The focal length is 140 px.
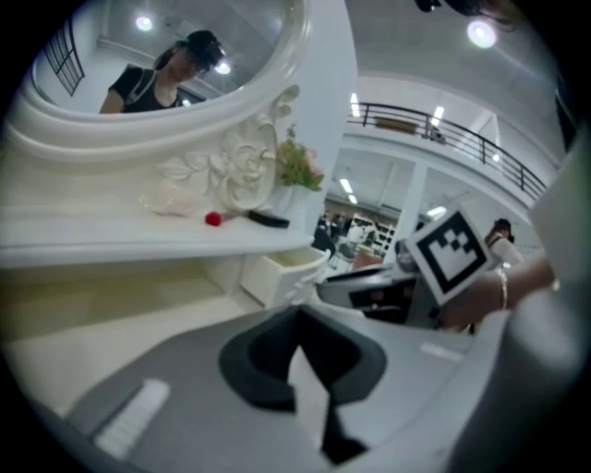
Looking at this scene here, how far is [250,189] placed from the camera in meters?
0.26

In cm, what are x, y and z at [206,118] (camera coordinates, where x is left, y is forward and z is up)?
(11.9, 13.2, 15.6)

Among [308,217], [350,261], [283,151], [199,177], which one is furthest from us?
[350,261]

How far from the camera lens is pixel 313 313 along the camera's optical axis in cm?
8.8

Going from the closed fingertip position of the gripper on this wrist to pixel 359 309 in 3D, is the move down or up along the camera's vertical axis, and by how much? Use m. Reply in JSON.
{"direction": "down", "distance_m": 0.030}

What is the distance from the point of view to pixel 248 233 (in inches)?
6.63

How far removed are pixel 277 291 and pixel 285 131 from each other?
32.6 centimetres

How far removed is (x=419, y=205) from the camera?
182.1 centimetres

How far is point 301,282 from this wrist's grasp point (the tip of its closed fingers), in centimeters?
4.8

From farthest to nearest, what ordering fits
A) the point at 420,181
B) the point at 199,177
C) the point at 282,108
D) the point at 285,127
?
the point at 420,181
the point at 285,127
the point at 282,108
the point at 199,177

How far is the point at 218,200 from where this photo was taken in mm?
212

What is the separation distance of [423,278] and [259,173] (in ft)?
0.90

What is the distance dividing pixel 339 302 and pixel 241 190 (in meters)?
0.24

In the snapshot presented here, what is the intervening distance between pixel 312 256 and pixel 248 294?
0.457ft

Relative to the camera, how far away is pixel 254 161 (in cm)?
22.3

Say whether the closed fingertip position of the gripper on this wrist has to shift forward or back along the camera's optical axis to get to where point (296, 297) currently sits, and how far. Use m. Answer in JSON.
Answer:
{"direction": "forward", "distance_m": 0.051}

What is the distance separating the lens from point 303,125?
355mm

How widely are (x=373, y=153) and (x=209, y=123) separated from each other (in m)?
2.79

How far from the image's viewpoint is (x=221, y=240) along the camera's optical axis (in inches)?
4.56

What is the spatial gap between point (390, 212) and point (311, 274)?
175.88 inches

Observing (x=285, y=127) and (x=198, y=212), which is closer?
(x=198, y=212)

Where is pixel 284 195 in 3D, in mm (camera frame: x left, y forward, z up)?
(37, 427, 130)

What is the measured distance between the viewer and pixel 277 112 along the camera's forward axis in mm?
226

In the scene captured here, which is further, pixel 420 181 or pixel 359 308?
pixel 420 181

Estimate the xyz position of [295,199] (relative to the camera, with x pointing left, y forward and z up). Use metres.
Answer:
(0.005, 0.373, 0.103)

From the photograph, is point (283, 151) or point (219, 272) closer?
point (219, 272)

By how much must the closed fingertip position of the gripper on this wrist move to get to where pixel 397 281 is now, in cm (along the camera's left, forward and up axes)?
(-8.9, 0.4, 1.0)
